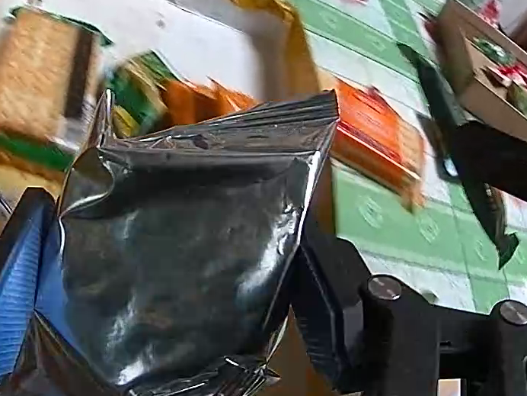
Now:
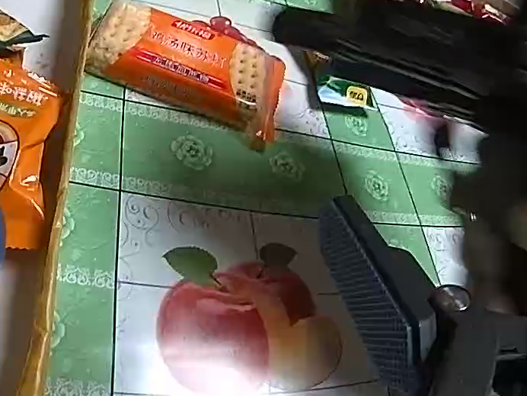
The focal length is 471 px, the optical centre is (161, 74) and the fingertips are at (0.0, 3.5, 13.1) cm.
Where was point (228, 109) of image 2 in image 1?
[394, 176]
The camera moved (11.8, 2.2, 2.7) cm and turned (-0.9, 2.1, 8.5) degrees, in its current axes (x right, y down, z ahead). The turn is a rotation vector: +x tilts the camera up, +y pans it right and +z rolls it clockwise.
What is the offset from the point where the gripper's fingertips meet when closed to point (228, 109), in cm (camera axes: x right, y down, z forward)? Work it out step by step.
In image 1: (394, 176)
Lens distortion: too large to triangulate
Estimated depth ≈ 26.3 cm
Right of the camera = (x − centre x) × depth / focal length = (228 − 161) × 26.3 / 471 = 3.7 cm
Down from the camera = (y − centre y) × depth / focal length = (109 − 74) × 26.3 / 471 = 2.0 cm
Offset = (right, down, depth) − fingertips = (3.7, 2.0, 26.3) − (0.0, 3.5, 13.1) = (3.7, -1.5, 13.2) cm
Is that point where the fingertips would close? no
